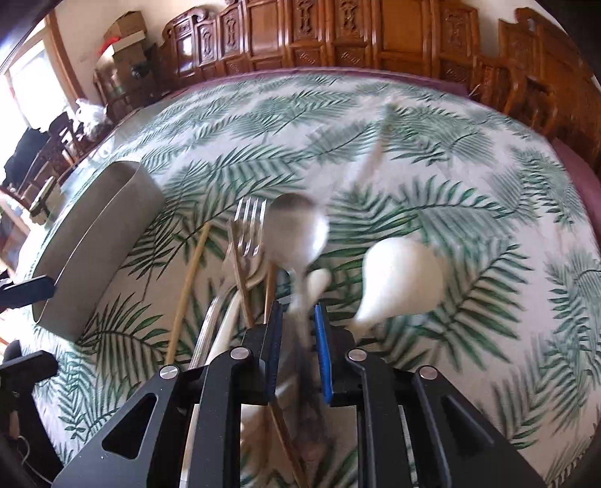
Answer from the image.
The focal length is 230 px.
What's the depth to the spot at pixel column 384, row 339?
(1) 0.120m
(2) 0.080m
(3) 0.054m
1
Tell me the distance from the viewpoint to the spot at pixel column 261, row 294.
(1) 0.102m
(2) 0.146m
2
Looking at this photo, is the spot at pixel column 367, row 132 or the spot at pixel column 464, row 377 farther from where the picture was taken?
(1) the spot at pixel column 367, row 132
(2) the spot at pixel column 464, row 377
1
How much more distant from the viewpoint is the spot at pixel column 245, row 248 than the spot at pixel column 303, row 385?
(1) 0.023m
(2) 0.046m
2
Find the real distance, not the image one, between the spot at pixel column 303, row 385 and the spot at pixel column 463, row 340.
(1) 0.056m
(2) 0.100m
2
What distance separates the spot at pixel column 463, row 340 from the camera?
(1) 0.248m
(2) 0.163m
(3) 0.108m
3
